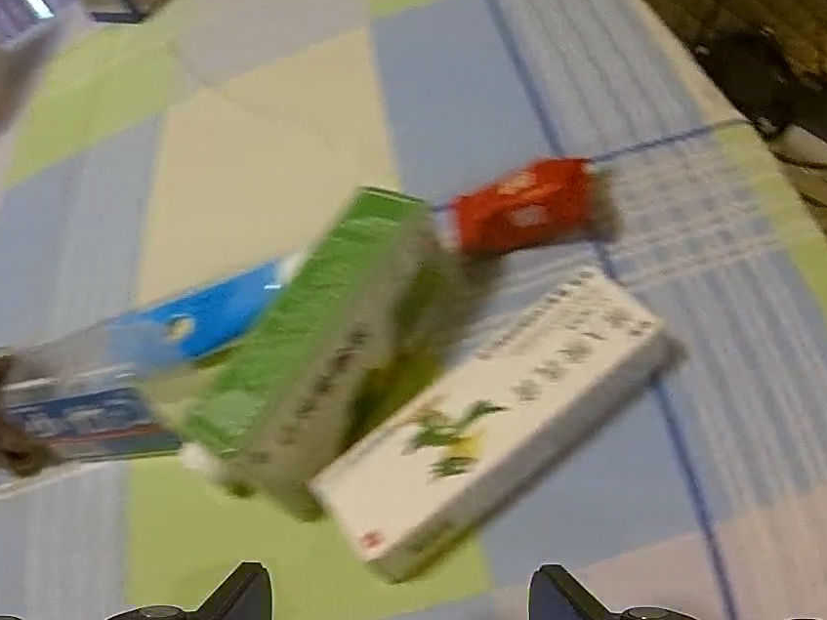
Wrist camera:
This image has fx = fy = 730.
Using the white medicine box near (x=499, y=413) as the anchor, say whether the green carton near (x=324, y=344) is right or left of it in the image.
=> left
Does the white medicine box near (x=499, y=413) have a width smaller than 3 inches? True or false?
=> true
